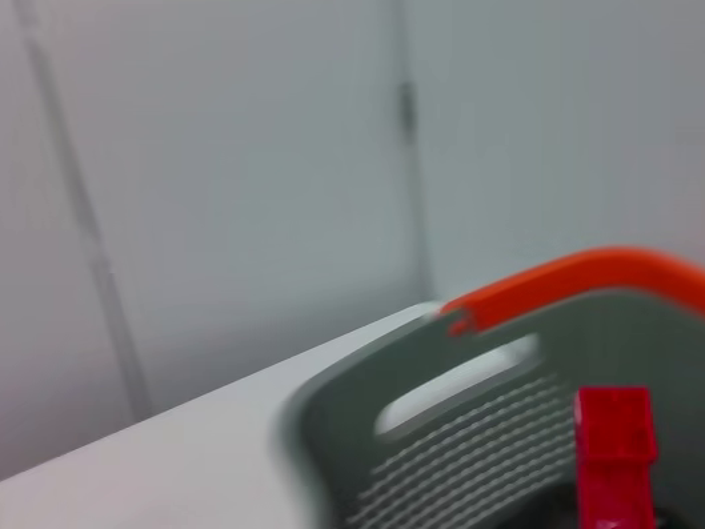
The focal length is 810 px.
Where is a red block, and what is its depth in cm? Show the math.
Position in the image: (613, 447)
Edge pixels: (577, 457), (655, 457)
Apparent span = 655 - 577 = 78 px
Real span: about 2.9 cm
Depth = focal length * real span / apparent span = 810 * 2.9 / 78 = 30.1 cm
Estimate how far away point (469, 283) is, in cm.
74.6
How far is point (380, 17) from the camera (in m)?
0.71
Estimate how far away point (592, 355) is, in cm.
50.5
